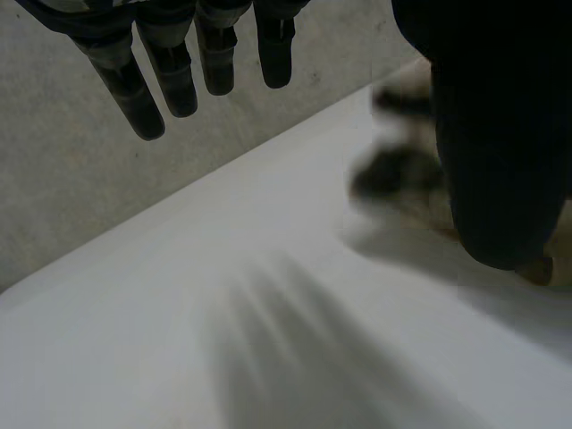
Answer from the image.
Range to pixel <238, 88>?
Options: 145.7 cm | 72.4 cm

72.4 cm

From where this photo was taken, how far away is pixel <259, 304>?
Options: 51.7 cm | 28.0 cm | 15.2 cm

28.0 cm

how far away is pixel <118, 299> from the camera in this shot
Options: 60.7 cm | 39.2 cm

39.2 cm

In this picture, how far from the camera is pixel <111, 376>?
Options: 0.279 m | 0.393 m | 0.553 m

0.279 m

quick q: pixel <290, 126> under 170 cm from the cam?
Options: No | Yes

Yes

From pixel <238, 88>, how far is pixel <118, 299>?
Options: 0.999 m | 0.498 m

0.498 m

